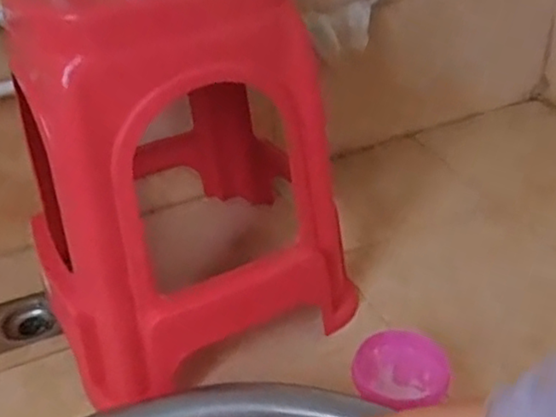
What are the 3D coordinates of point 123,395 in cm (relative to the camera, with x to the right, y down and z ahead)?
(-18.1, 21.8, 77.4)

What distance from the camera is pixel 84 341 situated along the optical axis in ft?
2.453

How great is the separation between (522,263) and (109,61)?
2.119 ft

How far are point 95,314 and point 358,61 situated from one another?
2.065ft

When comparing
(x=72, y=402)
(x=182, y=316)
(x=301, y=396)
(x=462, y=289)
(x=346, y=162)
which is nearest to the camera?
(x=301, y=396)

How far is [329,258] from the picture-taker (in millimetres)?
816

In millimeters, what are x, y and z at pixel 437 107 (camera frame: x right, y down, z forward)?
(332, -209, 1360)

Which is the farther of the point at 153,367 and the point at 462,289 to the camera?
the point at 462,289

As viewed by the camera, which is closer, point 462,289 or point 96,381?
point 96,381

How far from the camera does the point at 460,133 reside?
1.300 meters

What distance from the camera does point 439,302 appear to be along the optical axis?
0.909 meters

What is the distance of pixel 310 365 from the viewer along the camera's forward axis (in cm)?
82.9

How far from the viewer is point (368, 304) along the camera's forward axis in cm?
92.1

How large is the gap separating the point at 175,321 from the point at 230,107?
409 millimetres

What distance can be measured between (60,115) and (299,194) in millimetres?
294

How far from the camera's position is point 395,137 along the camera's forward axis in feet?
4.195

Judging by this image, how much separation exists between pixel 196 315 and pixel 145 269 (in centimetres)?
7.8

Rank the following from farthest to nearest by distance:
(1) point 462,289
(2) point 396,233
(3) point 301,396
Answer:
(2) point 396,233 > (1) point 462,289 > (3) point 301,396

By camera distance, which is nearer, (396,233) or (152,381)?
(152,381)

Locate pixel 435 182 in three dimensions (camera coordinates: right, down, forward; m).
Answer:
(0.271, -0.044, 1.133)

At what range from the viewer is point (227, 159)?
3.619ft

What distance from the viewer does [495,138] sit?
1308mm

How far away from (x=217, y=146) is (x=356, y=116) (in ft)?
0.947
